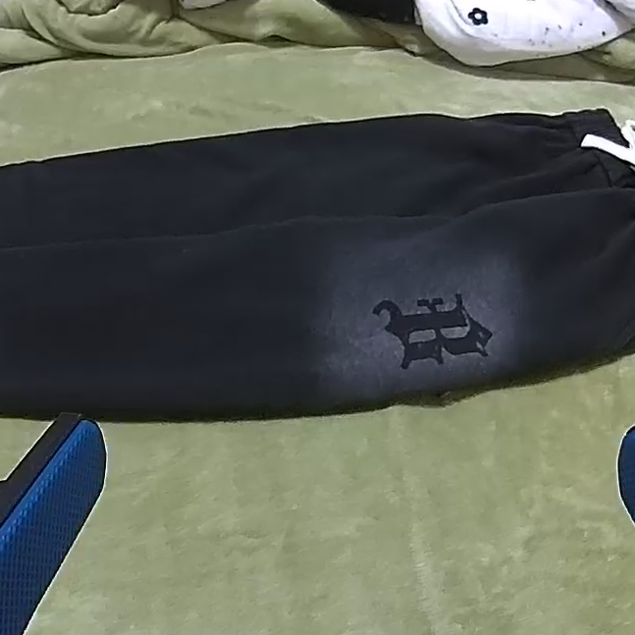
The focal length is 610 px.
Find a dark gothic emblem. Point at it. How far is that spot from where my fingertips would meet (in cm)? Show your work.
Where the fingertips would meet: pixel (368, 414), depth ≈ 12.9 cm
Dark gothic emblem: pixel (436, 332), depth ≈ 37.9 cm
Ahead = object depth − fingertip depth = 37.9 − 12.9 = 25.0 cm
Right of the fingertips ≈ 4.5 cm
Down from the fingertips ≈ 1.7 cm
Distance = √(ahead² + right² + down²) = √(25.0² + 4.5² + 1.7²) = 25.5 cm
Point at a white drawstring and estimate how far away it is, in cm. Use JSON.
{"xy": [622, 150], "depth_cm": 51.6}
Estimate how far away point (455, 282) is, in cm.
40.7
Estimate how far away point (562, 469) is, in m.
0.316
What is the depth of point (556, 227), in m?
0.446
